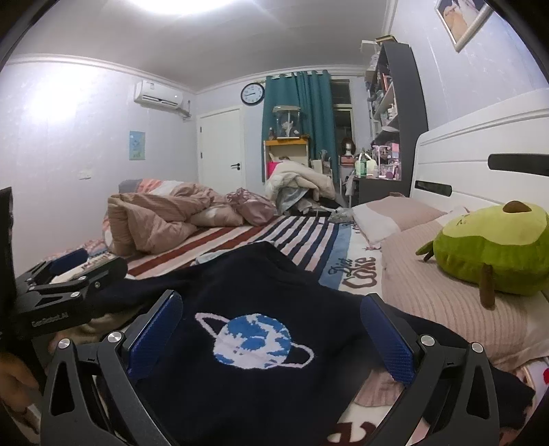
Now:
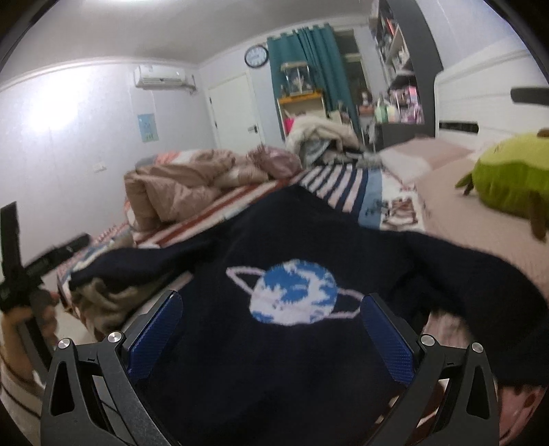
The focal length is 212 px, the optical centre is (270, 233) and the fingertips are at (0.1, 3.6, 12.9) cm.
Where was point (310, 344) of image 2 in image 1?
[263, 386]
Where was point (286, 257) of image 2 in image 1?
[249, 310]
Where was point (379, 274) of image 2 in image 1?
[331, 332]
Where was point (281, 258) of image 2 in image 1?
[245, 310]
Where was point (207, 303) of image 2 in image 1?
[176, 340]
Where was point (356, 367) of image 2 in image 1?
[301, 408]
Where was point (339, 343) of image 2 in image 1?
[288, 388]
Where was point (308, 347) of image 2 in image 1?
[261, 388]
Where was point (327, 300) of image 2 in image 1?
[281, 351]
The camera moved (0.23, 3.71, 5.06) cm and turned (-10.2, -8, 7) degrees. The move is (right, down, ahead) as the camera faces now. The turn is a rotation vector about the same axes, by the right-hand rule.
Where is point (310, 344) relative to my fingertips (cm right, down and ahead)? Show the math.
In image 1: (263, 386)
Lens distortion: too large to triangulate
Depth ≈ 23.5 cm
Right of the camera ≈ 5.0 cm
Down from the camera ≈ 14.0 cm
From the fingertips = (right, down, depth) − fingertips = (5.0, 14.0, 23.5) − (0.1, 3.6, 12.9) = (4.9, 10.4, 10.6) cm
Between the fingers? no
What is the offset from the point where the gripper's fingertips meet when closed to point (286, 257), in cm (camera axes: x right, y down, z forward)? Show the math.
In image 1: (249, 310)
Lens distortion: too large to triangulate
Depth ≈ 38.8 cm
Right of the camera ≈ 3.0 cm
Down from the camera ≈ 4.6 cm
From the fingertips = (right, down, depth) − fingertips = (3.0, 4.6, 38.8) − (0.1, 3.6, 12.9) = (2.9, 1.0, 25.9) cm
Between the fingers? no
